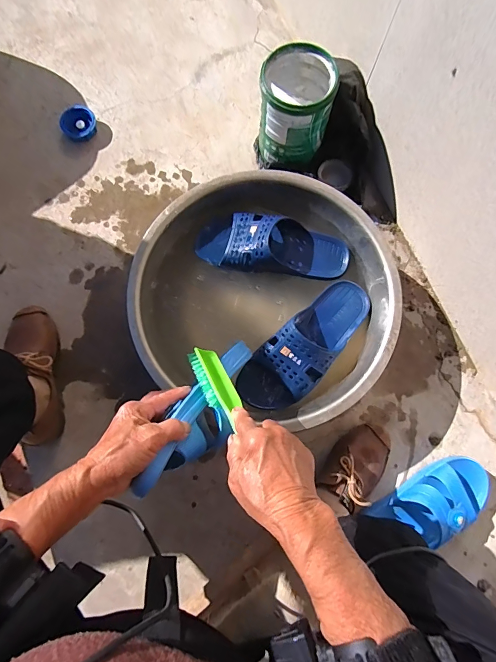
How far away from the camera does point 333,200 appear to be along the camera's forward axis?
23.16 inches

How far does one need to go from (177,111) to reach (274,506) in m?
0.798

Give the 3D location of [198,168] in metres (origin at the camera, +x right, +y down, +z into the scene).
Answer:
(-0.102, -0.335, 0.745)

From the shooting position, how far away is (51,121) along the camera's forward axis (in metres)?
0.769

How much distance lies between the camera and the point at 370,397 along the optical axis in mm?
649

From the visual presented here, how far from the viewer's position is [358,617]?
0.787 feet

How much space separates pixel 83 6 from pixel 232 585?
1225 millimetres

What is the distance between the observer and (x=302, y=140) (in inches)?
25.66

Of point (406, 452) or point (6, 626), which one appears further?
point (406, 452)

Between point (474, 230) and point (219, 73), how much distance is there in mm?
632

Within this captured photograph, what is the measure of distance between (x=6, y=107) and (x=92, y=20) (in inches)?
11.16

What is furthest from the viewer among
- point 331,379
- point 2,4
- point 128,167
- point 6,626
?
point 2,4

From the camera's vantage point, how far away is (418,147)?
581mm

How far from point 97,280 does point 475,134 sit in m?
0.651

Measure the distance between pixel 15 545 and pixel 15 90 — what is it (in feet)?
3.048

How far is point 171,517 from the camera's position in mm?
612

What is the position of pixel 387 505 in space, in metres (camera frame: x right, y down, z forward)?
(0.227, 0.284, 0.588)

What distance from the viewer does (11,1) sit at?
2.734 ft

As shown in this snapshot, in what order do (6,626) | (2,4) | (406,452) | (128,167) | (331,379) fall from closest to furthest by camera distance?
(6,626) < (331,379) < (406,452) < (128,167) < (2,4)

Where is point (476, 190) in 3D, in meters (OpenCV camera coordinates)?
(0.319, -0.196, 0.504)

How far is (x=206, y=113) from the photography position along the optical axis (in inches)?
30.38

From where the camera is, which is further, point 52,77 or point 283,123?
point 52,77
